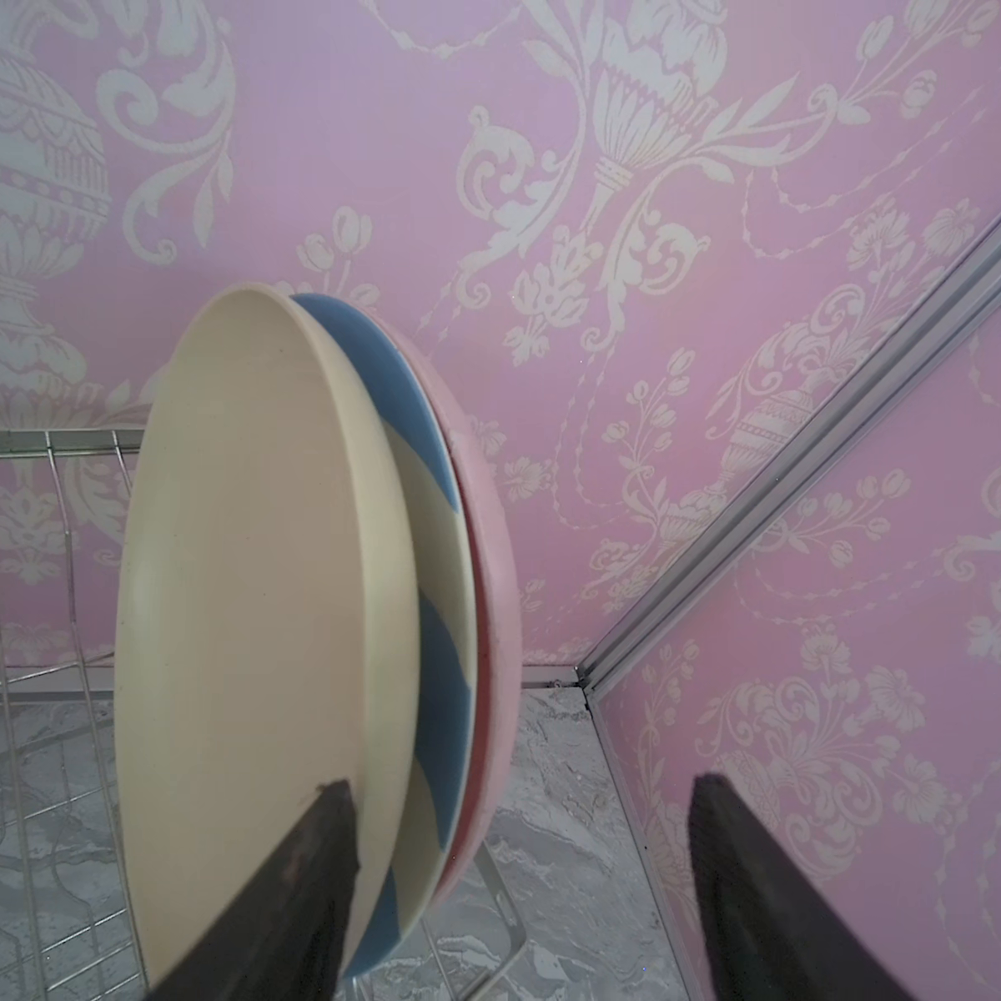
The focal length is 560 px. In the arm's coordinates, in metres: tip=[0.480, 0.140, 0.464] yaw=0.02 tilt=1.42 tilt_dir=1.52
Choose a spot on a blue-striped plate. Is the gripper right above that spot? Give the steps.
Blue-striped plate: pixel (440, 685)
Going straight down, the gripper lands at: (378, 961)
Gap right in the image: about -0.010 m (as if seen from straight overhead; perspective puts the point's pixel right of the landing spot)
Gap up in the image: about 0.033 m
Image right, in the arm's axes = (cos(yaw), sin(yaw)) = (cos(0.02), sin(0.02)) = (1.000, 0.020)
Image up, in the arm's axes = (-sin(yaw), cos(yaw)) = (-0.020, 1.000)
Move = gap right * image right + gap up * image up = -0.010 * (1.000, 0.020) + 0.033 * (-0.020, 1.000) = (-0.011, 0.033) m
New position = tip + move = (0.480, 0.140) + (-0.011, 0.033) = (0.469, 0.173) m
Distance to move = sqrt((-0.011)^2 + 0.033^2) = 0.035 m
Lined up (within 0.02 m)? 0.035 >= 0.02, so no
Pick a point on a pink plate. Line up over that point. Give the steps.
Pink plate: pixel (493, 555)
Going straight down, the gripper lands at: (378, 961)
Gap right in the image: about -0.007 m (as if seen from straight overhead; perspective puts the point's pixel right of the landing spot)
Gap up in the image: about 0.054 m
Image right, in the arm's axes = (cos(yaw), sin(yaw)) = (cos(0.02), sin(0.02)) = (1.000, 0.020)
Image up, in the arm's axes = (-sin(yaw), cos(yaw)) = (-0.020, 1.000)
Move = gap right * image right + gap up * image up = -0.007 * (1.000, 0.020) + 0.054 * (-0.020, 1.000) = (-0.008, 0.054) m
New position = tip + move = (0.480, 0.140) + (-0.008, 0.054) = (0.472, 0.194) m
Distance to move = sqrt((-0.008)^2 + 0.054^2) = 0.055 m
Lined up before moving (within 0.02 m)? 0.055 >= 0.02, so no
